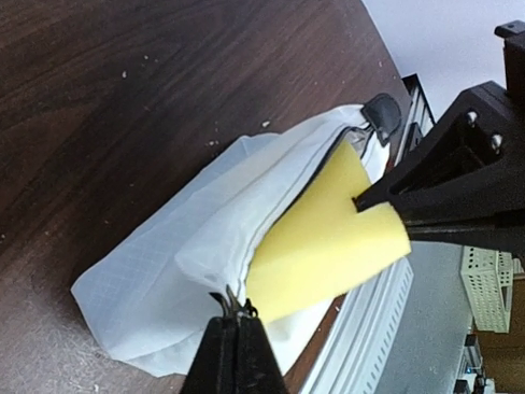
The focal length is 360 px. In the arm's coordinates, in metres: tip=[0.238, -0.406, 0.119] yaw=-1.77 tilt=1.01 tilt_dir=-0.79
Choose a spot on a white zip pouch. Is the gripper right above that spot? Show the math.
White zip pouch: pixel (143, 299)
Where the gripper would land: (148, 316)
Offset right in the picture ≈ -0.001 m
Offset up in the picture ≈ 0.007 m
Picture right, in the arm's axes = (cos(yaw), sin(yaw)) = (cos(-1.77), sin(-1.77)) = (-0.198, -0.980)
Picture up, in the arm's axes = (-sin(yaw), cos(yaw)) = (0.980, -0.198)
Move = offset right · picture right + offset up · picture up = -0.001 · (-0.198, -0.980) + 0.007 · (0.980, -0.198) = (0.007, 0.000) m
Goal = tip + move = (0.238, -0.406) + (0.007, 0.000) = (0.245, -0.406) m
Distance to move = √(0.007² + 0.000²) = 0.007 m
Lined up (within 0.02 m)? 0.007 < 0.02, so yes
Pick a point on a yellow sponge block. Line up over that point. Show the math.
Yellow sponge block: pixel (325, 248)
Where the gripper would land: (148, 316)
Offset right in the picture ≈ 0.038 m
Offset up in the picture ≈ 0.027 m
Picture right, in the arm's axes = (cos(yaw), sin(yaw)) = (cos(-1.77), sin(-1.77)) = (-0.198, -0.980)
Picture up, in the arm's axes = (-sin(yaw), cos(yaw)) = (0.980, -0.198)
Move = offset right · picture right + offset up · picture up = 0.038 · (-0.198, -0.980) + 0.027 · (0.980, -0.198) = (0.019, -0.043) m
Goal = tip + move = (0.238, -0.406) + (0.019, -0.043) = (0.257, -0.449) m
Distance to move = √(0.019² + (-0.043)²) = 0.047 m
Lined up already (within 0.02 m)? 0.047 ≥ 0.02, so no
